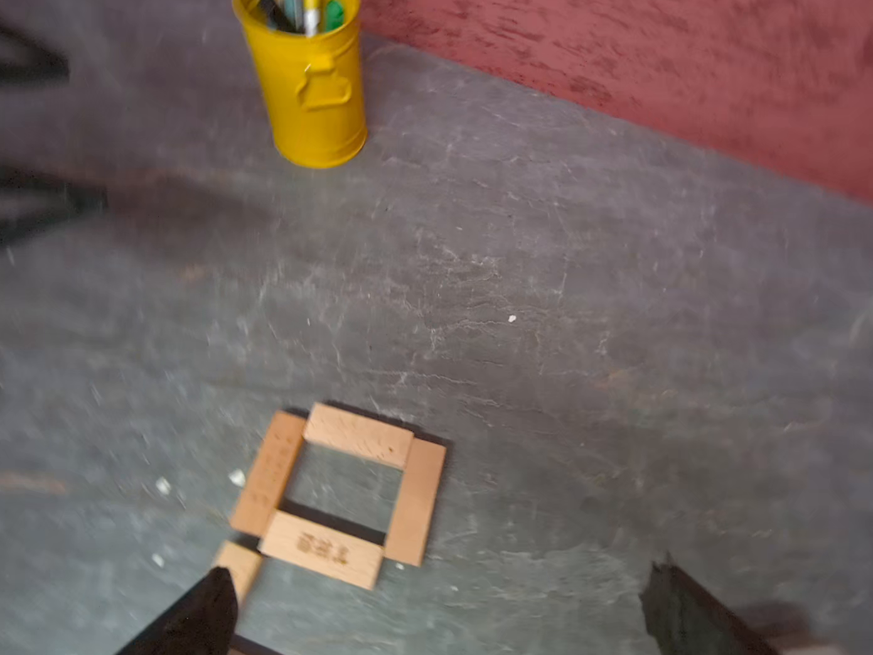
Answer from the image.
<question>how far the block at x=428, y=456 from gripper fingers
No need to be exact.</question>
<answer>About 20 cm</answer>
